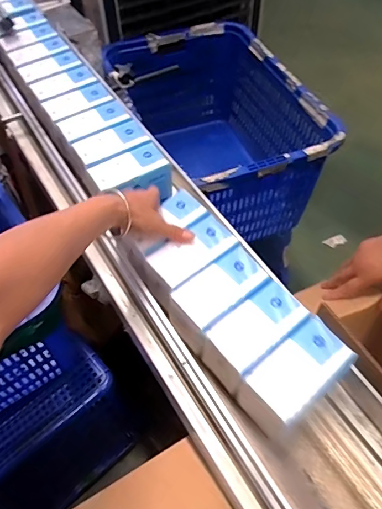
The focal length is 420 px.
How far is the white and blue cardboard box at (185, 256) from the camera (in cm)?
57.5
